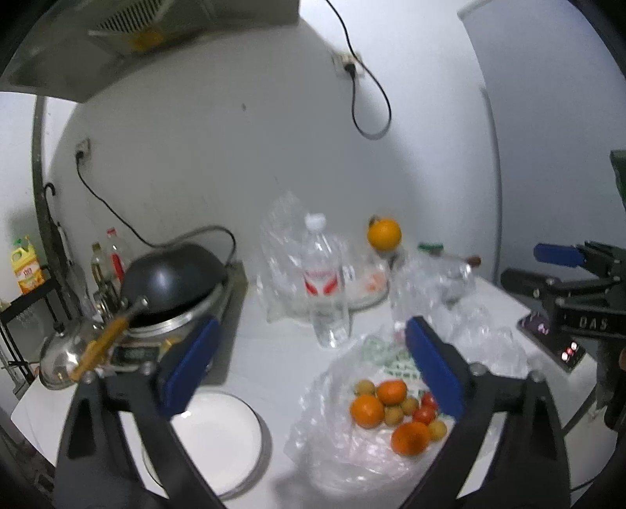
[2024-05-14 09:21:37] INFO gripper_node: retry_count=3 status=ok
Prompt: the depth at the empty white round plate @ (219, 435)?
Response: 23.4 cm

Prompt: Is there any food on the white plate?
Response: No, the white plate is empty.

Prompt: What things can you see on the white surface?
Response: I can see a wok, a plate, a clear plastic bottle, plastic bags, and several round fruits.

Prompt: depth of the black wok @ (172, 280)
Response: 44.2 cm

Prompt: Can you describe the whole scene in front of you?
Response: I'm looking at a white counter in a kitchen area, with a range hood above and a plain white wall behind. A dark wok sits on a cooking appliance to the left, near a plate, while a clear bottle and plastic bags with fruit are towards the middle and right. Dark gripper parts with blue pads reach into the view.

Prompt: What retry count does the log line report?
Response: The log line reports a retry count of 3.

